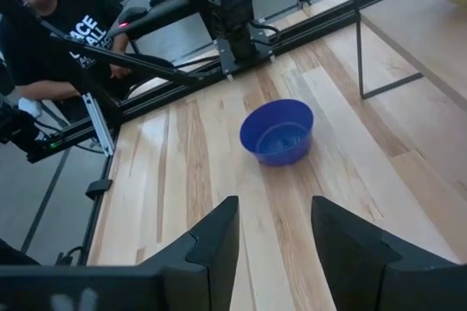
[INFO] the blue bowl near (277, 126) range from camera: 49.1 cm
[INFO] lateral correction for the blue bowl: Right
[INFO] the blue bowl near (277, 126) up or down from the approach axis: Down
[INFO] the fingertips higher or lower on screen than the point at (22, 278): Higher
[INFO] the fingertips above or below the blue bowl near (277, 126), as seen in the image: Below
